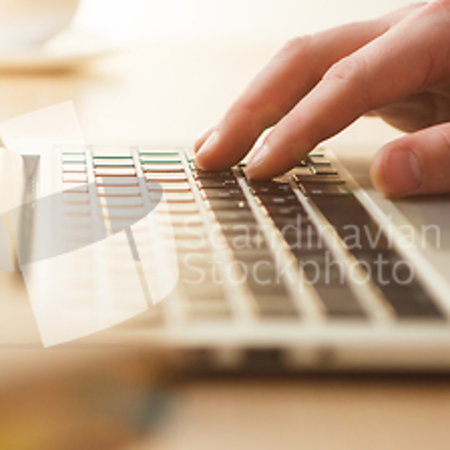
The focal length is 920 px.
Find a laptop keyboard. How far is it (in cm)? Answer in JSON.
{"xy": [258, 240], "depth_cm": 27.5}
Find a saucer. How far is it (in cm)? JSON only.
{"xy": [35, 55], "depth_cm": 60.2}
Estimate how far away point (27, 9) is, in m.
0.578
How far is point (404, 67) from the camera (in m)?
0.356
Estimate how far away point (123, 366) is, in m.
0.187
